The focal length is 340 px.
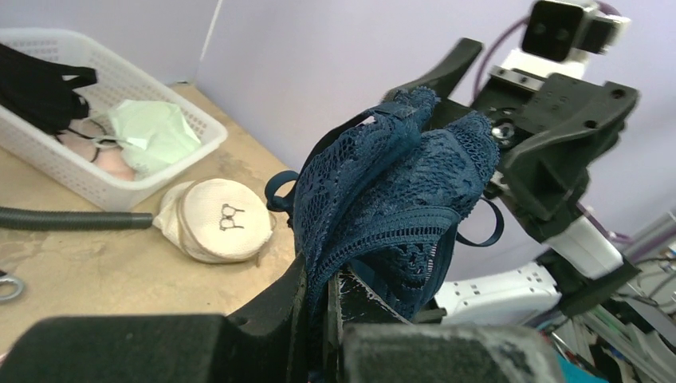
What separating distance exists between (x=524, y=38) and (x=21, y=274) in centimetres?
58.0

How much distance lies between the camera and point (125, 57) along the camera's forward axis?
2.364ft

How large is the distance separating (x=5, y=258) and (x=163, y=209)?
186 millimetres

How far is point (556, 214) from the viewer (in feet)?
1.143

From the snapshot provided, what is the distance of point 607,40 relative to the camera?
25.3cm

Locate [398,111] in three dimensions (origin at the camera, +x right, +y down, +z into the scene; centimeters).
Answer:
(1.9, -2.9, 11.9)

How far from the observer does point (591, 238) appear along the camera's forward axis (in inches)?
17.04

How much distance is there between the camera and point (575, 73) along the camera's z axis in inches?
10.45

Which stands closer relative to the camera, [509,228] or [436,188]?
[436,188]

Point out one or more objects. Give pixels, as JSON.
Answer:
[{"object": "lace", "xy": [391, 199]}]

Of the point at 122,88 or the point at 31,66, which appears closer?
the point at 31,66

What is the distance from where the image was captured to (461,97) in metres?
0.667

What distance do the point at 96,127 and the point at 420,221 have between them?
658 millimetres

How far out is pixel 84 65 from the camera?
62.5 cm

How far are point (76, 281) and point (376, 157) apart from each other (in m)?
0.475

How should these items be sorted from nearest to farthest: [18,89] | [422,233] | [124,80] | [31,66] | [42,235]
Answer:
1. [422,233]
2. [42,235]
3. [18,89]
4. [31,66]
5. [124,80]

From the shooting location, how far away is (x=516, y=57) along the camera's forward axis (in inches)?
11.48

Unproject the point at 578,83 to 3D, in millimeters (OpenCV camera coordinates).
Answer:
(169, -80, 244)
